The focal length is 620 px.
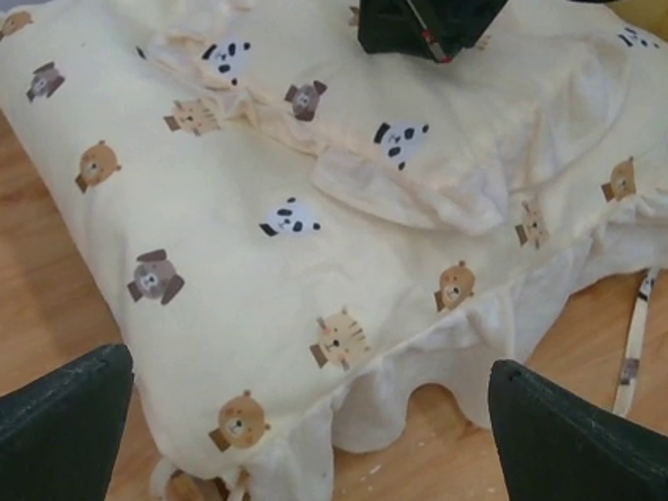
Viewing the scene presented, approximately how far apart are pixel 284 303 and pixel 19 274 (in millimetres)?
288

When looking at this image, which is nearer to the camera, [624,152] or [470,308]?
[470,308]

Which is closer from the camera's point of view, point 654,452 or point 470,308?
point 654,452

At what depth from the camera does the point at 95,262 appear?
328 mm

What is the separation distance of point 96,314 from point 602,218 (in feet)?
1.213

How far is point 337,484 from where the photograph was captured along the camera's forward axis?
16.13 inches

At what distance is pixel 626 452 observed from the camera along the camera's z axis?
0.087 metres

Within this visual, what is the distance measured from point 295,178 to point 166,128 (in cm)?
8.1

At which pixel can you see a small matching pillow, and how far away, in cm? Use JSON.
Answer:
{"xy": [427, 164], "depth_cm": 35.2}

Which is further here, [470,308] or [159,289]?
[470,308]

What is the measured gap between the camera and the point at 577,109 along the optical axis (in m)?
0.385

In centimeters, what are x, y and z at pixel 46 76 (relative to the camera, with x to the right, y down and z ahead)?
(-18.0, -10.9, 38.2)

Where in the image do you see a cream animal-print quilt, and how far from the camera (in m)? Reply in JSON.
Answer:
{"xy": [191, 205], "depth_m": 0.326}

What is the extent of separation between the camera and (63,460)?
10.7 cm

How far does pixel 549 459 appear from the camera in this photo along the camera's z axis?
0.109 m

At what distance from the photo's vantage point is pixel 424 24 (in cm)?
29.6

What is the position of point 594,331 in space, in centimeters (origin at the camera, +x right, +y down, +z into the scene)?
(20.6, 6.5, 49.1)

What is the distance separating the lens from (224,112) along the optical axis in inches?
14.39

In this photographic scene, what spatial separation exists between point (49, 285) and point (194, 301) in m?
0.237
